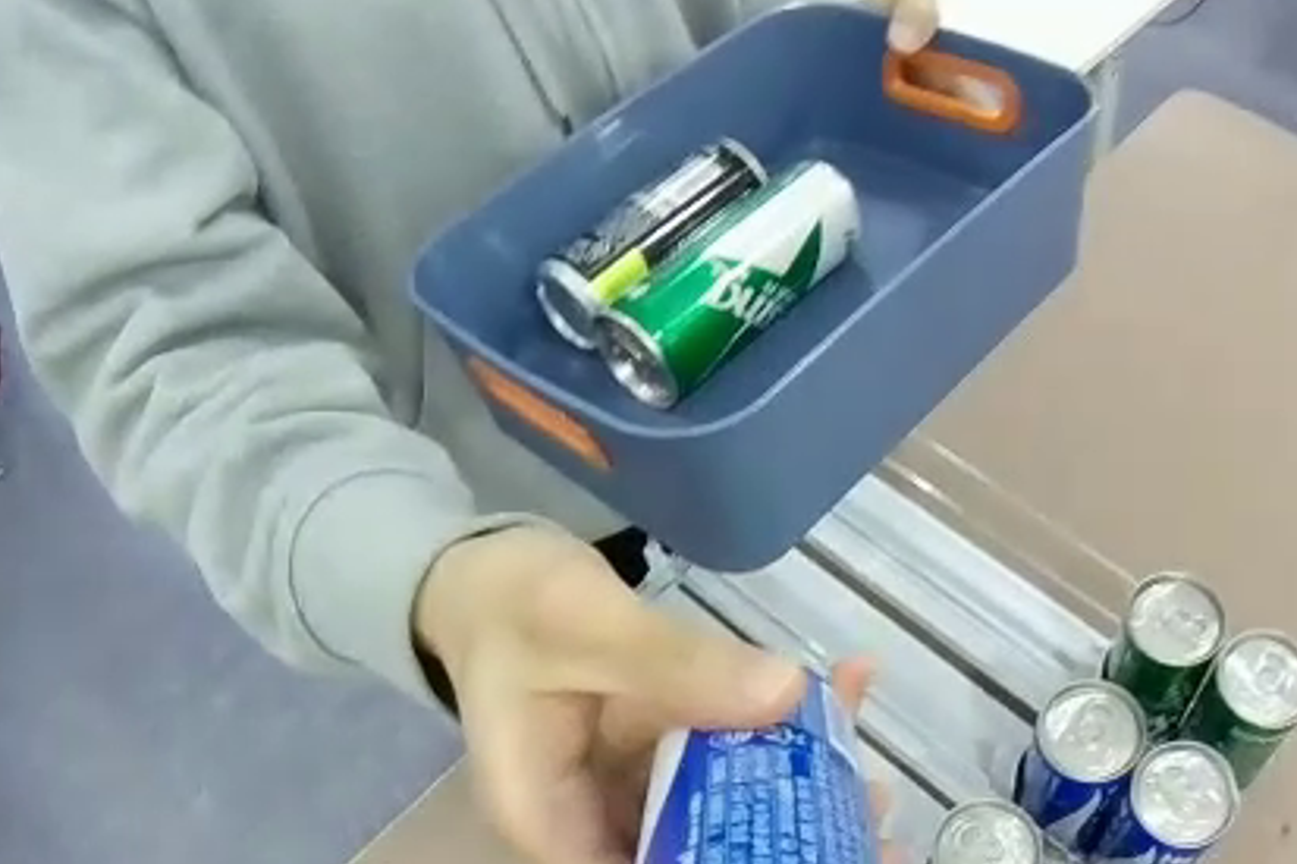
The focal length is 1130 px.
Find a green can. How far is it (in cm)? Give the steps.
Pixel: (783, 240)
Edge pixels: (697, 237), (769, 325)
Apparent span = √((769 − 697)² + (325 − 237)²) = 114 px
Real span ≈ 5.0 cm
Depth = focal length × real span / apparent span = 1130 × 5.0 / 114 = 49.6 cm
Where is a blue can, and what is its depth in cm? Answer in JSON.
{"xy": [1091, 743], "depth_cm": 50.1}
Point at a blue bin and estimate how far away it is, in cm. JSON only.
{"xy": [796, 450], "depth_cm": 41.5}
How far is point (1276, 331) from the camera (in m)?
0.762
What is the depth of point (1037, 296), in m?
0.492
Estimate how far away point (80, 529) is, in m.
2.053
